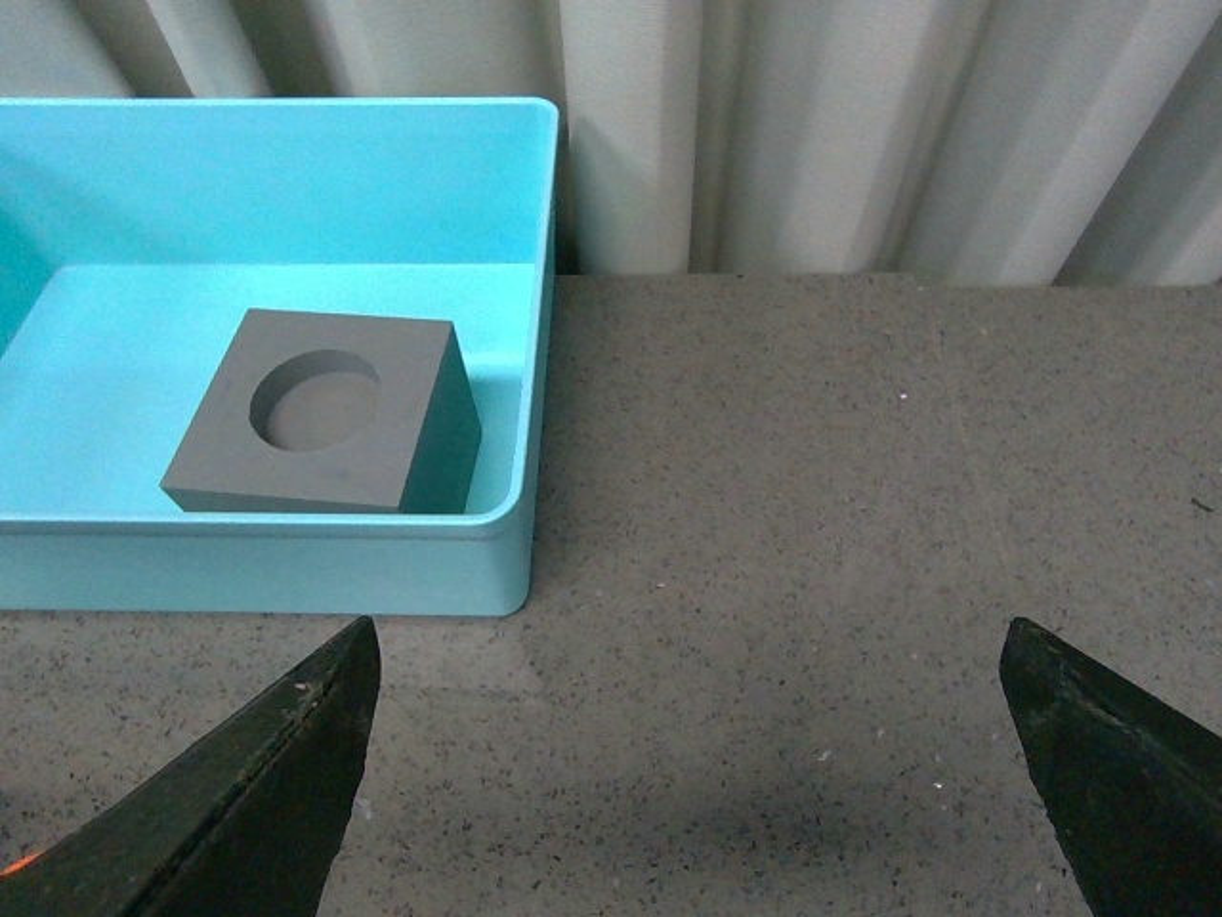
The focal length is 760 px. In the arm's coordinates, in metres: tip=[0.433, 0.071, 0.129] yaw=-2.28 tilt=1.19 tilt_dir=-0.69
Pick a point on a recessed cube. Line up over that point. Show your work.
Recessed cube: pixel (329, 411)
Going straight down, the gripper lands at: (660, 901)
Gap right in the picture ≈ -0.127 m
Gap up in the picture ≈ 0.159 m
Picture right, in the arm's axes = (cos(yaw), sin(yaw)) = (cos(-2.28), sin(-2.28)) = (-0.651, -0.759)
Picture up, in the arm's axes = (-sin(yaw), cos(yaw)) = (0.759, -0.651)
Move = gap right * picture right + gap up * picture up = -0.127 * (-0.651, -0.759) + 0.159 * (0.759, -0.651) = (0.203, -0.007) m
New position = tip + move = (0.433, 0.071) + (0.203, -0.007) = (0.636, 0.064) m
Length of the move = sqrt(0.203^2 + (-0.007)^2) = 0.203 m
Lined up before moving (within 0.02 m)? 0.203 >= 0.02, so no
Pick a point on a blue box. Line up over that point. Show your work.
Blue box: pixel (159, 220)
Going straight down, the gripper lands at: (660, 901)
Gap right in the picture ≈ -0.273 m
Gap up in the picture ≈ 0.326 m
Picture right, in the arm's axes = (cos(yaw), sin(yaw)) = (cos(-2.28), sin(-2.28)) = (-0.651, -0.759)
Picture up, in the arm's axes = (-sin(yaw), cos(yaw)) = (0.759, -0.651)
Move = gap right * picture right + gap up * picture up = -0.273 * (-0.651, -0.759) + 0.326 * (0.759, -0.651) = (0.425, -0.005) m
New position = tip + move = (0.433, 0.071) + (0.425, -0.005) = (0.858, 0.066) m
Length of the move = sqrt(0.425^2 + (-0.005)^2) = 0.425 m
Lined up before moving (within 0.02 m)? 0.425 >= 0.02, so no
